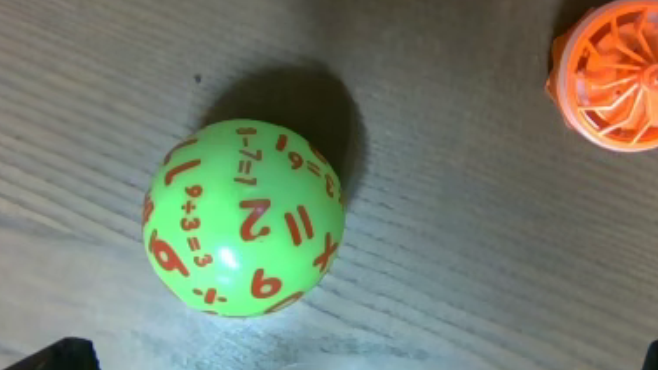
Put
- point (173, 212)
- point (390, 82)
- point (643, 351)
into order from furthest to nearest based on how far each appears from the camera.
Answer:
1. point (643, 351)
2. point (390, 82)
3. point (173, 212)

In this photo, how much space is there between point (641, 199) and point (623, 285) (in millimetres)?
37

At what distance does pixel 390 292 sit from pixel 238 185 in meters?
0.098

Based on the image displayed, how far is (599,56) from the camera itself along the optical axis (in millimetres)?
182

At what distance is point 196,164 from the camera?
0.170 m

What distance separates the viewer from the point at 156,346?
0.819 ft

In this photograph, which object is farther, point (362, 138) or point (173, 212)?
point (362, 138)

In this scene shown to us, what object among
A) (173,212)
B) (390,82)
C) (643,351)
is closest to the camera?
(173,212)

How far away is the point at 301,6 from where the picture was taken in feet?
0.683

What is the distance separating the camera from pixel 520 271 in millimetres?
229

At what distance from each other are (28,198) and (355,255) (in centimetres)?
13.5

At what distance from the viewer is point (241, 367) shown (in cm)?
24.9

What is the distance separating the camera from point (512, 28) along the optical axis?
204mm

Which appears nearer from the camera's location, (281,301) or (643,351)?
(281,301)

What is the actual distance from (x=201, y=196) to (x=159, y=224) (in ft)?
0.057

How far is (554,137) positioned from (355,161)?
0.077 metres

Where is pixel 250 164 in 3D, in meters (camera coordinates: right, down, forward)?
(-0.023, -0.006, 0.168)

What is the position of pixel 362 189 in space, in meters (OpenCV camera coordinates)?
(0.013, 0.002, 0.225)

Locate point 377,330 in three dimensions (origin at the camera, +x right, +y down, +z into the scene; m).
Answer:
(0.021, 0.061, 0.240)

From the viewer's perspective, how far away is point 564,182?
0.218 metres

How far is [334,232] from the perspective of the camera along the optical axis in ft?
0.597

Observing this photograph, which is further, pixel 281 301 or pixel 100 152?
pixel 100 152

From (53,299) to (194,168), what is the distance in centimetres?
12.2
